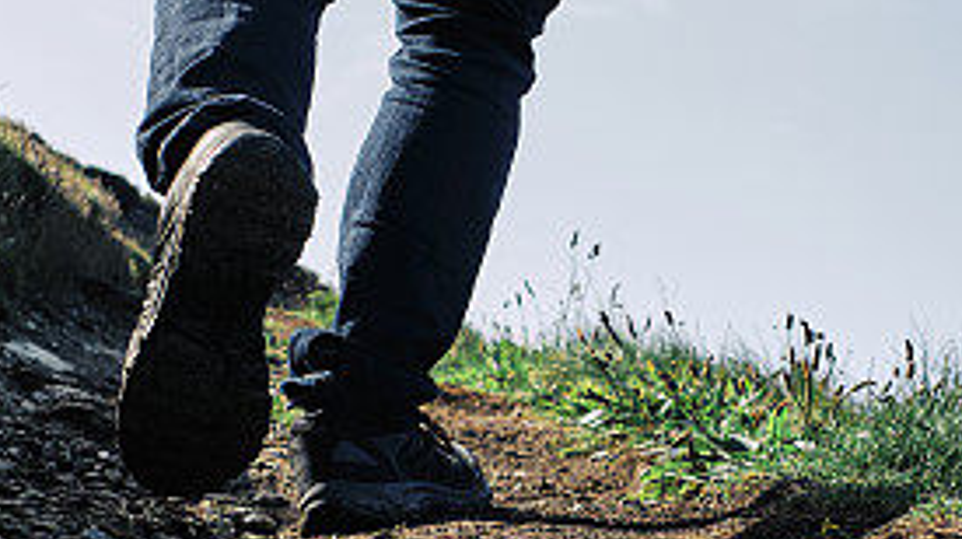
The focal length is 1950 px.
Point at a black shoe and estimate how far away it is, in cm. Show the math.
Position in the image: (211, 313)
Edge pixels: (173, 495), (253, 131)
Size in pixels = sqrt((253 - 173)^2 + (495 - 131)^2) = 373 px
Real size: about 28.0 cm
Distance from the camera = focal length * real size / size in pixels = 1950 * 28.0 / 373 = 146.4 cm
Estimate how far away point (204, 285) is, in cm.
144.8
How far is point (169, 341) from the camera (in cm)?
146.5
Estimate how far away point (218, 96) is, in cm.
148.0
